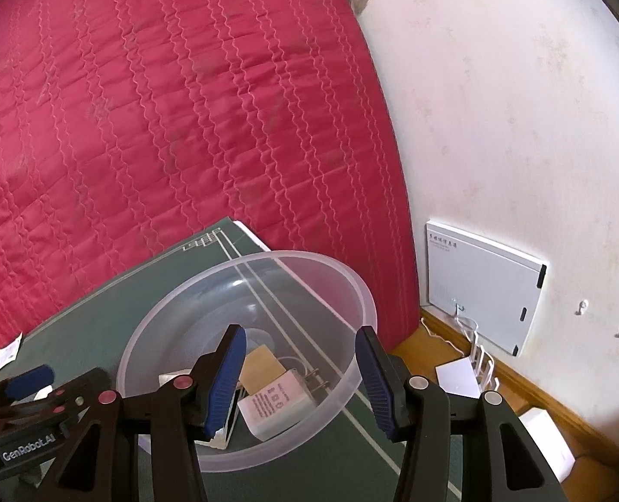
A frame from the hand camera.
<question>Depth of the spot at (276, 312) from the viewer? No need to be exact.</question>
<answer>10 in</answer>
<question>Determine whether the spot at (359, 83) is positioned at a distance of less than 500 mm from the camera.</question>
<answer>no</answer>
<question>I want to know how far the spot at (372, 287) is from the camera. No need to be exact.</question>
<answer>31 in</answer>
